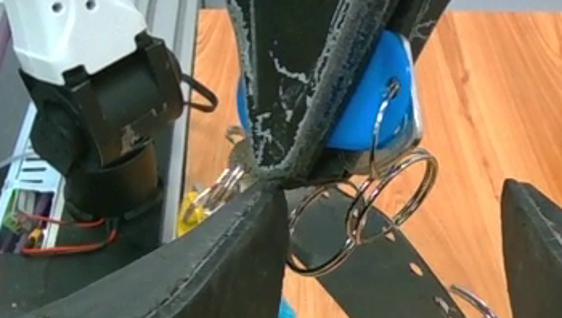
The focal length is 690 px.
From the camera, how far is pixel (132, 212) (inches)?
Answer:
From where the picture was taken, pixel (132, 212) is about 20.7 in away.
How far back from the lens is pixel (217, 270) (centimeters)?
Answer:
In camera coordinates, pixel (217, 270) has a depth of 9.9 cm.
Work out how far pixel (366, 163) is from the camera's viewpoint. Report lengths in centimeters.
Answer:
From the lens, pixel (366, 163) is about 12.3 cm away.
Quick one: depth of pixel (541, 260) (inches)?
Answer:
Seen from the camera, pixel (541, 260) lies at a depth of 4.2 in.
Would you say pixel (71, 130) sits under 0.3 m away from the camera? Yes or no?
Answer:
no
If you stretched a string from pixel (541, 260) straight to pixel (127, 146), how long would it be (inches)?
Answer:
A straight line from pixel (541, 260) to pixel (127, 146) would be 14.7 in long.
